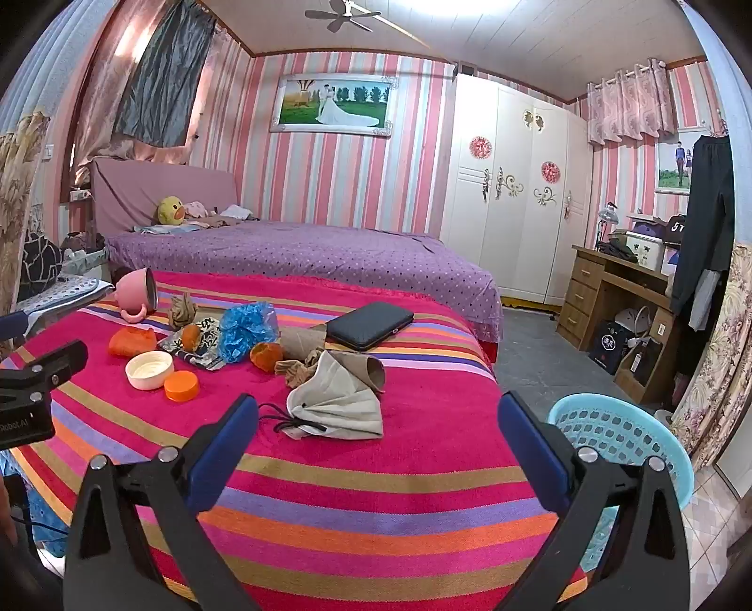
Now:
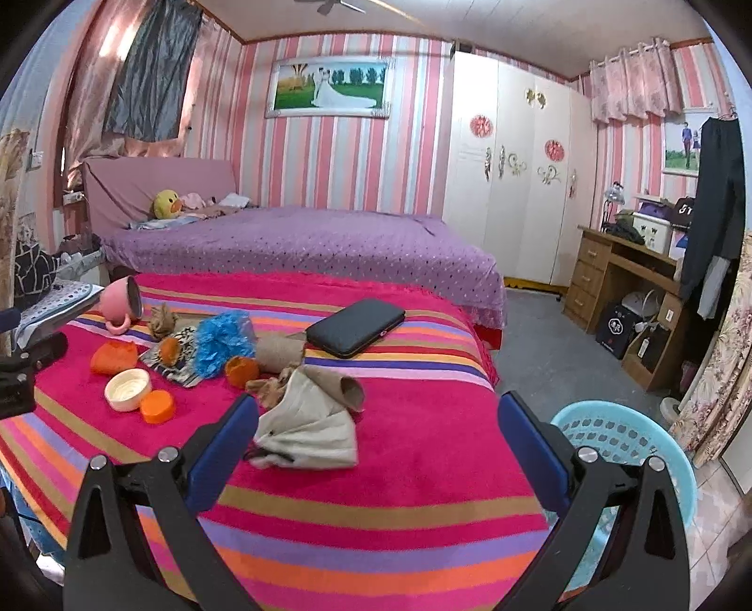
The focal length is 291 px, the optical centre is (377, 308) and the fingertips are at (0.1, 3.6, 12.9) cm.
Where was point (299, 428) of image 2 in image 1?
[329, 402]
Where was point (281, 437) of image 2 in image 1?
[314, 408]
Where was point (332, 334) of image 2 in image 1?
[349, 329]
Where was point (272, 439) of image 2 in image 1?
[306, 409]
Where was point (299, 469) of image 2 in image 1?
[330, 439]
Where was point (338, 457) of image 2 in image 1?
[366, 428]
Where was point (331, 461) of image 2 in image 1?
[359, 432]
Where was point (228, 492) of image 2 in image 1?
[261, 462]
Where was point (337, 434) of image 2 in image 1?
[364, 407]
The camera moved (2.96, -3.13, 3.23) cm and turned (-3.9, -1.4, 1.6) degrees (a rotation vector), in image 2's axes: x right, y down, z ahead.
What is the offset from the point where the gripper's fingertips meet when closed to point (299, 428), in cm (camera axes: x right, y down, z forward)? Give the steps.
Match in image 1: (329, 402)
Lens distortion: too large to triangulate
Depth by eye ≈ 21.6 cm
Right of the camera ≈ -6.3 cm
Down from the camera ≈ 9.8 cm
Offset = (right, down, depth) − fingertips = (-6.3, 9.8, 21.6) − (0.1, 3.6, 12.9) = (-6.4, 6.2, 8.7) cm
If I closed now, would that point be between the fingertips? no
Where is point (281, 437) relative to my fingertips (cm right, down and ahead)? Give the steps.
Match in image 1: (314, 408)
Lens distortion: too large to triangulate
Depth by eye ≈ 20.4 cm
Right of the camera ≈ -7.5 cm
Down from the camera ≈ 10.1 cm
Offset = (right, down, depth) − fingertips = (-7.5, 10.1, 20.4) − (0.1, 3.6, 12.9) = (-7.6, 6.5, 7.5) cm
If I closed now, would that point be between the fingertips? no
